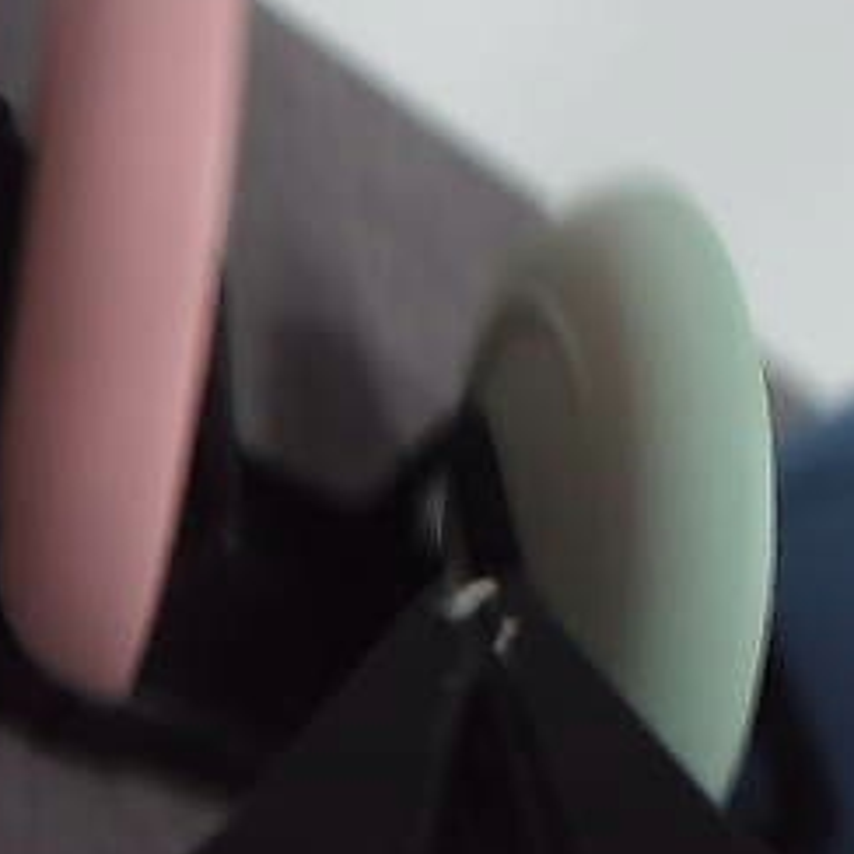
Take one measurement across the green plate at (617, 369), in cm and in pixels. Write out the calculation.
Actual span ~ 14.7 cm
Opposite edges: (566, 217), (737, 757)
Apparent span = sqrt((737 - 566)**2 + (757 - 217)**2) = 566 px
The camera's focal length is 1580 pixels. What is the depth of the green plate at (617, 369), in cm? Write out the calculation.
Depth = focal length * actual span / apparent span = 1580 * 14.7 / 566 = 41.0 cm
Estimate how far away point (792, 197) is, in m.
0.945
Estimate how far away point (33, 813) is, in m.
0.361
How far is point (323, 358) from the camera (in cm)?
59.6
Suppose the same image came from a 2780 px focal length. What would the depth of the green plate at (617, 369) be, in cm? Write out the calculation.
Depth = focal length * actual span / apparent span = 2780 * 14.7 / 566 = 72.2 cm
